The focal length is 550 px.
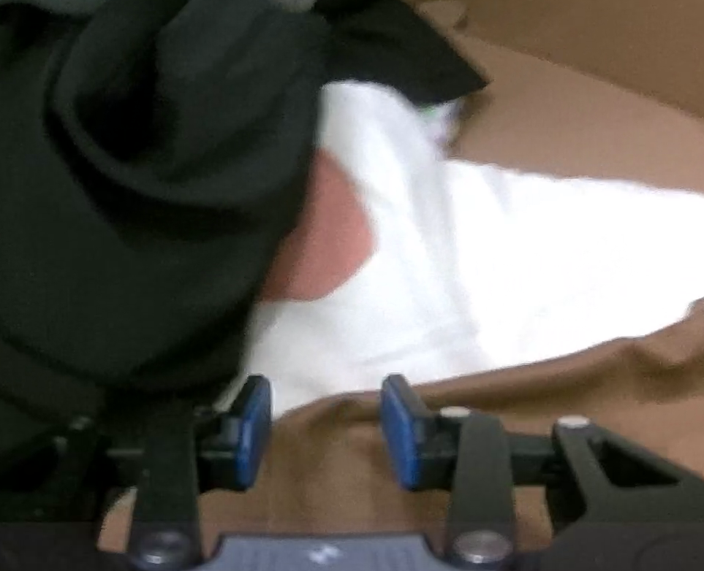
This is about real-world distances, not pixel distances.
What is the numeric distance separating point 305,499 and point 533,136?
0.925 ft

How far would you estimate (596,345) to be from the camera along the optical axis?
0.691 ft

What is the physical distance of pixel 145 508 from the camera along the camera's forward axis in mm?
69

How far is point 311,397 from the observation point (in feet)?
0.63

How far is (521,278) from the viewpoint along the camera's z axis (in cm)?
24.4

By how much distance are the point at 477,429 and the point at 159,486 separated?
57mm

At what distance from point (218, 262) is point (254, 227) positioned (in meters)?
0.02

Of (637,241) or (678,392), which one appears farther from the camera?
(637,241)

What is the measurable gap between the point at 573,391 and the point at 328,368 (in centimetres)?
9.7

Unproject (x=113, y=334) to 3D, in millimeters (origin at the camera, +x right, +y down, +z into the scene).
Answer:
(-74, 16, 157)

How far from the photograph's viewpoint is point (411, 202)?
227 mm

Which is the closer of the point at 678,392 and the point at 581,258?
the point at 678,392

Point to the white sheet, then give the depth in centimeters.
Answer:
[585,242], 25.7 centimeters

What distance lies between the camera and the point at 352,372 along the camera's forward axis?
7.79 inches

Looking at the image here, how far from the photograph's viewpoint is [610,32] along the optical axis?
0.37 m

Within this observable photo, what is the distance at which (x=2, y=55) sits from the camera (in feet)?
0.56

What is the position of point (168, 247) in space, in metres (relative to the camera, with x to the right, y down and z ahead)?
(-0.056, -0.011, 0.159)

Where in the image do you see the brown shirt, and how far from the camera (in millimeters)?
(683,409), 204 millimeters
